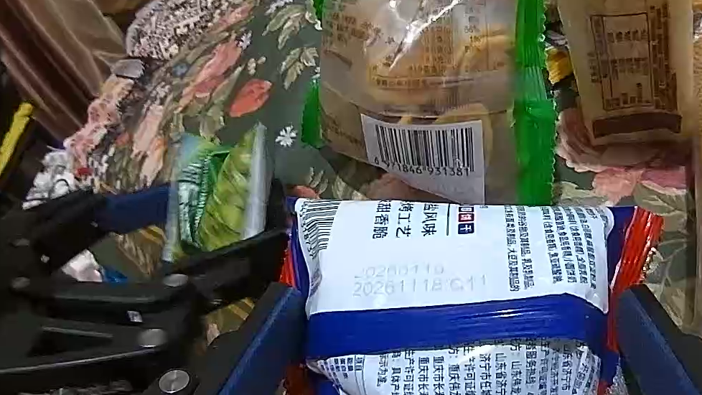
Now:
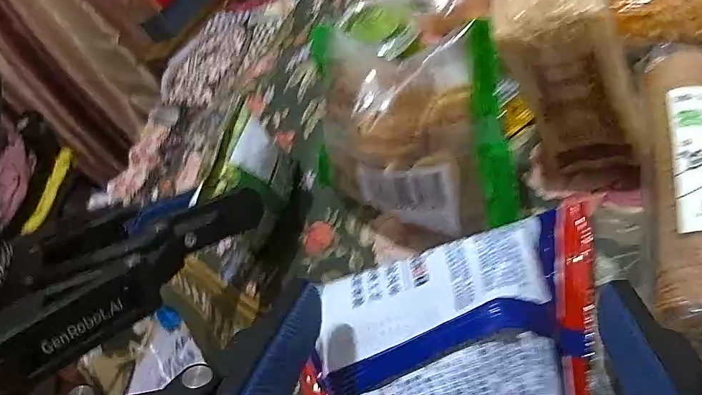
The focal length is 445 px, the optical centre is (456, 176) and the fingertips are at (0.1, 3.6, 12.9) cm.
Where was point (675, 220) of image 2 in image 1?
out of view
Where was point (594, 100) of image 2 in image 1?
[653, 61]
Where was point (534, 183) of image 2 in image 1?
[562, 153]
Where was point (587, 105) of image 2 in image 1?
[642, 66]
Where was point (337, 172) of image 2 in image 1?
[329, 125]
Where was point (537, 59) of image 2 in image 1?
[599, 4]
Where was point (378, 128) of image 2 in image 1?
[398, 68]
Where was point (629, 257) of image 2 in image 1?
[673, 245]
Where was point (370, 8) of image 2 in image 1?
out of view
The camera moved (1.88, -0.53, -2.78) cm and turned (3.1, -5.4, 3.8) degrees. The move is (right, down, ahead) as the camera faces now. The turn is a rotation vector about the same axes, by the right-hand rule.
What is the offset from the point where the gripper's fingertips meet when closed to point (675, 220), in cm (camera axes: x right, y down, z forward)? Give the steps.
Match in image 1: out of view, so can't triangulate
Depth by eye ≈ 12.1 cm
Right of the camera ≈ 6.5 cm
Down from the camera ≈ 1.3 cm
From the fingertips = (right, down, depth) - fingertips = (6.5, 1.3, 12.1) - (0.1, 3.6, 12.9) = (6.4, -2.3, -0.8) cm
If I closed now, would that point be between the fingertips? no
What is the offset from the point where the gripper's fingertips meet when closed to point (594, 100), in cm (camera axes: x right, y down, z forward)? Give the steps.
Match in image 1: (653, 61)
Lens distortion: too large to triangulate
Depth by eye ≈ 13.4 cm
Right of the camera ≈ 4.3 cm
Down from the camera ≈ -2.4 cm
From the fingertips = (right, down, depth) - fingertips = (4.3, -2.4, 13.4) - (0.1, 3.6, 12.9) = (4.2, -6.0, 0.5) cm
If I closed now, would that point be between the fingertips? no
